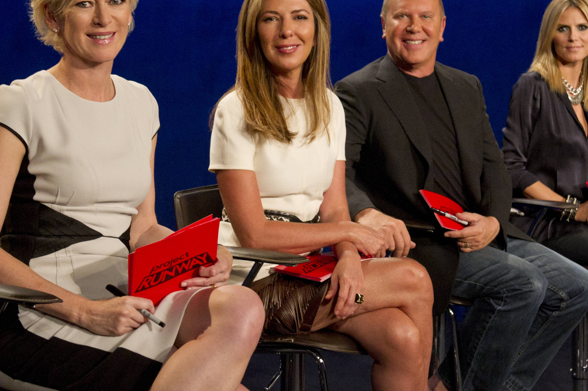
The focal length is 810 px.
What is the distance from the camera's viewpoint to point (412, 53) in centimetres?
251

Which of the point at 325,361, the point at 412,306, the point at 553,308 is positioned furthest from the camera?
the point at 325,361

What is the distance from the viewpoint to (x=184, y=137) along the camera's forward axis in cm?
432

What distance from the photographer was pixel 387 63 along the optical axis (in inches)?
100.0

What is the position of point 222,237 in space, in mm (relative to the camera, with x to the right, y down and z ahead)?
(-176, 103, 2017)

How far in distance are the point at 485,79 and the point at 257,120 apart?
2.50 meters

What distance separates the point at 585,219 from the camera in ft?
8.59

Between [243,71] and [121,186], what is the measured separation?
0.49m

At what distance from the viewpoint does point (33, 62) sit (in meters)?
4.32

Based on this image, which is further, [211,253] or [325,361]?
[325,361]

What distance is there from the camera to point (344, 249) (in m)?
1.97

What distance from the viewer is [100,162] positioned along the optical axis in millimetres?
1713

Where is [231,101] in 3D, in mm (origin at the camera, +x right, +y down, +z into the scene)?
(-158, -237, 2019)

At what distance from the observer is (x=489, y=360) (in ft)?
7.62

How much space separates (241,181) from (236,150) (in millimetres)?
77

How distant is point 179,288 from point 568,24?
1.92 m

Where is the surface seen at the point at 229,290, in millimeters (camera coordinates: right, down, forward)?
(-125, 183, 1587)

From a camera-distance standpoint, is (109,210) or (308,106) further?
(308,106)

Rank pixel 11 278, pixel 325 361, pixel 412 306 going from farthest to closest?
pixel 325 361
pixel 412 306
pixel 11 278

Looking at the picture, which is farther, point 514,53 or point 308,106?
point 514,53

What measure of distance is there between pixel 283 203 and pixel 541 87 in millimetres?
1277

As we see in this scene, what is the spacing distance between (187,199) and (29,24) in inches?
104

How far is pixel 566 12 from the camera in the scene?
2.84m
